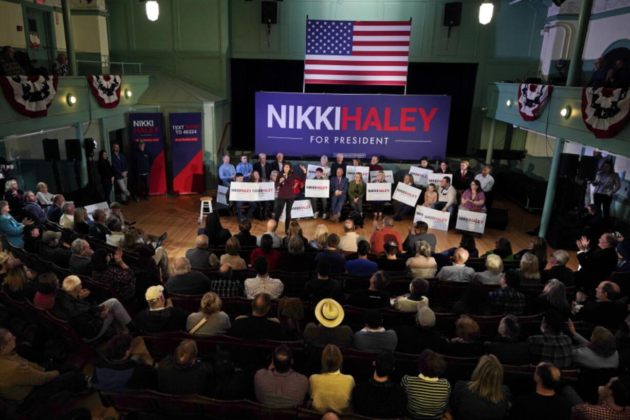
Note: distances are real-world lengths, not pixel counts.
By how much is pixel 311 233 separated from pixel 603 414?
6.82 m

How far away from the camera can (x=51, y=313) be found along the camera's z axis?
15.1 ft

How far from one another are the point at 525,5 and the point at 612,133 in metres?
7.74

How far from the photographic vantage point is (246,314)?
16.1ft

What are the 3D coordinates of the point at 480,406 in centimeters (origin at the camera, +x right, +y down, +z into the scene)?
(121, 143, 335)

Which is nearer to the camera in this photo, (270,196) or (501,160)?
(270,196)

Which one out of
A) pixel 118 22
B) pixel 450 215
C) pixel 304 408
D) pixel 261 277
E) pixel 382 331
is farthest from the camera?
pixel 118 22

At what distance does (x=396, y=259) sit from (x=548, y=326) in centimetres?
221

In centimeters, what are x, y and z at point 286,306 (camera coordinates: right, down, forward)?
(-27, 91, 436)

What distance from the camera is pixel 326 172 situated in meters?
10.5

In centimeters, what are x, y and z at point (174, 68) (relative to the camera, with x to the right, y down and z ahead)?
(-410, -414, 1345)

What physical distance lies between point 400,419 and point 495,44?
12.6 metres

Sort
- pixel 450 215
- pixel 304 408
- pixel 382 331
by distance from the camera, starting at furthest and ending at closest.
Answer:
pixel 450 215, pixel 382 331, pixel 304 408

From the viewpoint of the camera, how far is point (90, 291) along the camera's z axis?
5512 mm

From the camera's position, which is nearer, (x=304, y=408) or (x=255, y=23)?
(x=304, y=408)

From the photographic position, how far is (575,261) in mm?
8609

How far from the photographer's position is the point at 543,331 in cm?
415

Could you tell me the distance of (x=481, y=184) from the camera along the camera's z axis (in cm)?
1012

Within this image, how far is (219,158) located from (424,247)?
28.1ft

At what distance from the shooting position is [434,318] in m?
4.24

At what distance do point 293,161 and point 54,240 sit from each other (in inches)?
268

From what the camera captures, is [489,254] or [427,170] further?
[427,170]

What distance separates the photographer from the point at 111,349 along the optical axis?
3.58 metres
